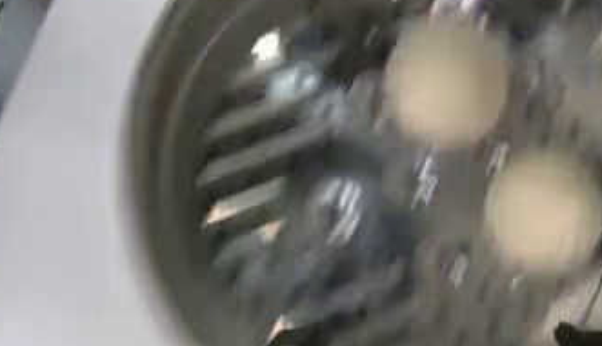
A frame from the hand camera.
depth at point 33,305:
49.1 cm
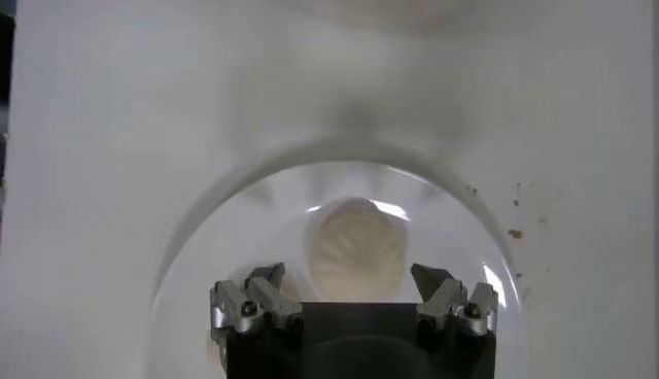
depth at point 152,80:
29.0 cm
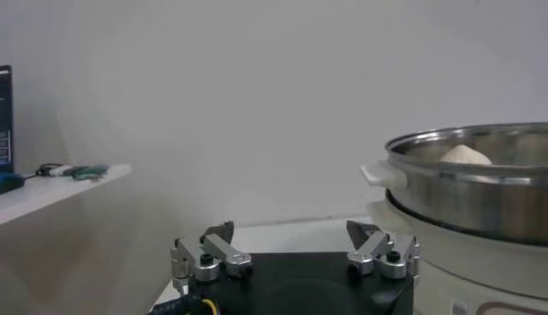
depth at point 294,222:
73.3 cm
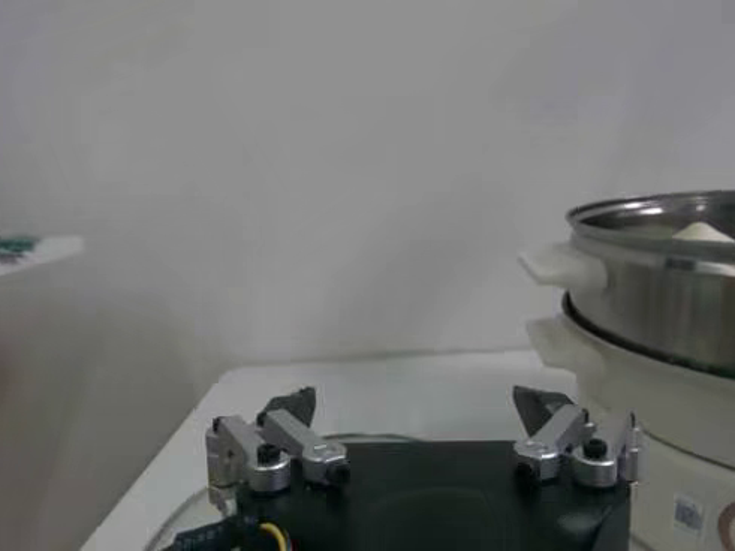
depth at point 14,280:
73.0 cm
